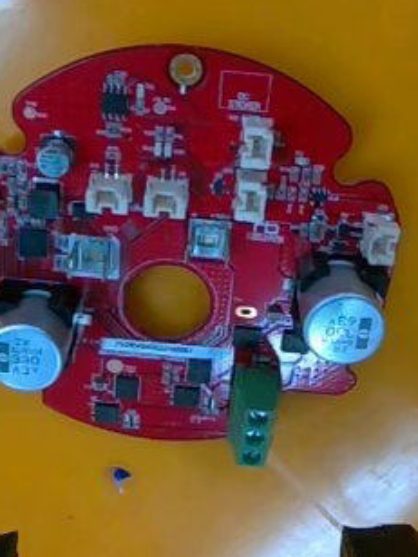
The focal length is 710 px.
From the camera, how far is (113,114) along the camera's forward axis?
133mm

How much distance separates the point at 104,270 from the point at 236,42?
2.14 inches

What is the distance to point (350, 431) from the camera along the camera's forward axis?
0.172m

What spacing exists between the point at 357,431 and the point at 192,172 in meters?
0.076

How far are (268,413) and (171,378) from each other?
2.4 cm

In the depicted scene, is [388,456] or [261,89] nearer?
[261,89]

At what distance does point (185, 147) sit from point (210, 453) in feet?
0.253

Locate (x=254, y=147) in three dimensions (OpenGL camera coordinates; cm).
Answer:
(0.8, 2.5, -13.1)

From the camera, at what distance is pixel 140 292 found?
0.155 metres

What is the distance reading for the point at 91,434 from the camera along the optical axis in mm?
173

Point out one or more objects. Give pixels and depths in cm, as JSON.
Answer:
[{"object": "green connector", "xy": [256, 411], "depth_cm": 14.9}]

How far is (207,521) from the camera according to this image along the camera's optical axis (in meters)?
0.181

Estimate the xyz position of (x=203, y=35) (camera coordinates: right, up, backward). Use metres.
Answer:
(-0.001, 0.050, -0.142)

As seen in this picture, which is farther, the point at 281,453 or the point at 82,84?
the point at 281,453

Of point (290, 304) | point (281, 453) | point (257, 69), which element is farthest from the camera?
point (281, 453)

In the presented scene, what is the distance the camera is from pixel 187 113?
133mm

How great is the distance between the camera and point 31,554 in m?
0.185

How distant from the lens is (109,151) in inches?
5.38
